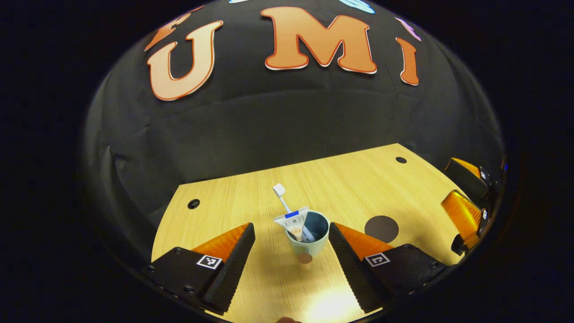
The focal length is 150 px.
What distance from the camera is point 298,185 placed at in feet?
1.444

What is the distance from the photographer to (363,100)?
39.5 cm

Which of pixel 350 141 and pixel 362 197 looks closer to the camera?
pixel 362 197

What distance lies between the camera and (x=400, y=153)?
51.7cm

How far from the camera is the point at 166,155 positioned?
447 mm

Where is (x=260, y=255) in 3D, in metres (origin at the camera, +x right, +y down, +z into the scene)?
(-0.058, 0.231, 0.258)

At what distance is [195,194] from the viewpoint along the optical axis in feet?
1.591

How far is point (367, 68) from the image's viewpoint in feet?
1.012

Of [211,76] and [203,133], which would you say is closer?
[211,76]

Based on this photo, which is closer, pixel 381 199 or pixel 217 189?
pixel 381 199

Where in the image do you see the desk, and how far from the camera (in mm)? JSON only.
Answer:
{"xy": [358, 188], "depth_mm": 384}

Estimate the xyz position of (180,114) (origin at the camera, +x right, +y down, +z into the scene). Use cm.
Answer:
(-35.4, -19.2, 35.6)

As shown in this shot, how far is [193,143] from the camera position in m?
0.436

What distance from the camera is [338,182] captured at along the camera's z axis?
419mm

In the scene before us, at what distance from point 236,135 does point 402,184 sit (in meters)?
0.598

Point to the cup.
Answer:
(307, 238)

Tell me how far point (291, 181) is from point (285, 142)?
0.497 ft

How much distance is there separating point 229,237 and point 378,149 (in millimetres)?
672

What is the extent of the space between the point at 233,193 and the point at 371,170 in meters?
0.501
